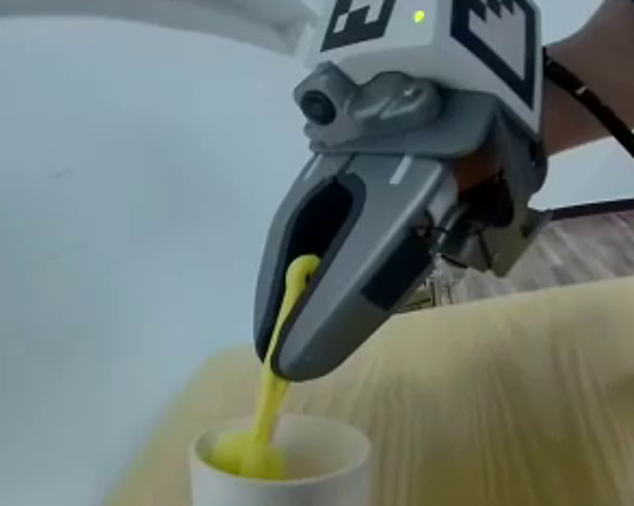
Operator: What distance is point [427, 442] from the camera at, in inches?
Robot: about 7.7 in
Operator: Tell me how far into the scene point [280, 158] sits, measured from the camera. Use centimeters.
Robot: about 95.4 cm
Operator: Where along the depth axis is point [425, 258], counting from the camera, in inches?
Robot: about 4.9 in
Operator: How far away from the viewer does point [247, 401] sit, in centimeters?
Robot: about 32.0 cm
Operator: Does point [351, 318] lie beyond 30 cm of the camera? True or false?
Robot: false
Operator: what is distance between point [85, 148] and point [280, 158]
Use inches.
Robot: about 24.1 in
